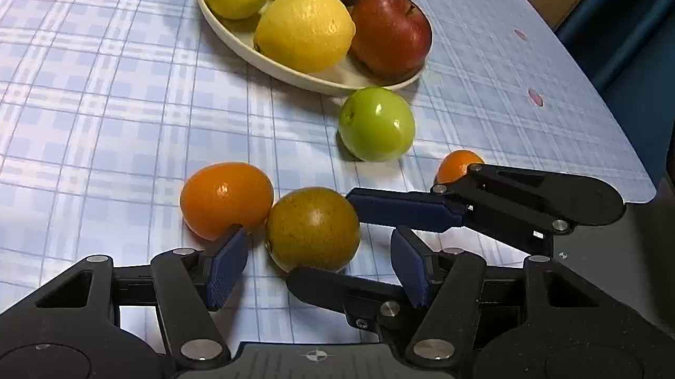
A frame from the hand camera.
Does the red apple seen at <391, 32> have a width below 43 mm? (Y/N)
N
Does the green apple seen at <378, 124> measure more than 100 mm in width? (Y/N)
N
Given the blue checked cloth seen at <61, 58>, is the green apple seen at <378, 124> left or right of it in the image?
right
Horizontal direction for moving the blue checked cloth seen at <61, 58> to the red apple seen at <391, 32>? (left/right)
right
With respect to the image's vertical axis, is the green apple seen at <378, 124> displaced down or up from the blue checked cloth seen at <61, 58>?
down
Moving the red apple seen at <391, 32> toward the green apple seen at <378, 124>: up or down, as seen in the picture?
down
